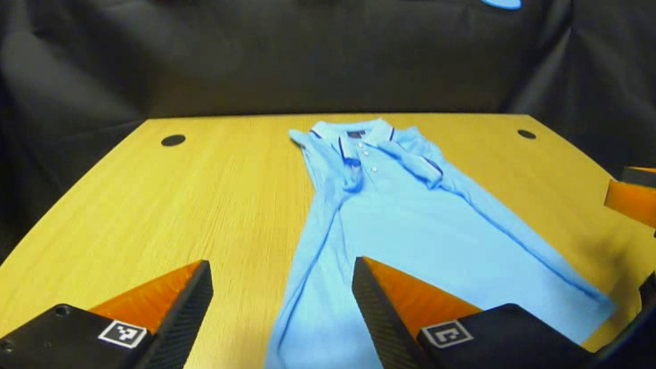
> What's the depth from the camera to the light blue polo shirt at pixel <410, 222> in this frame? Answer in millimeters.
338mm
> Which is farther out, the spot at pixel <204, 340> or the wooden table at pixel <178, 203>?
The wooden table at pixel <178, 203>
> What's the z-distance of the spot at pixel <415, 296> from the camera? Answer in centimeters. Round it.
11cm
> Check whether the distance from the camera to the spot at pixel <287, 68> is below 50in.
Yep
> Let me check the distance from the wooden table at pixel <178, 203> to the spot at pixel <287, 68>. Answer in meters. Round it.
0.39m
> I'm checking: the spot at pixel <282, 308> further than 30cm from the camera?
Nope
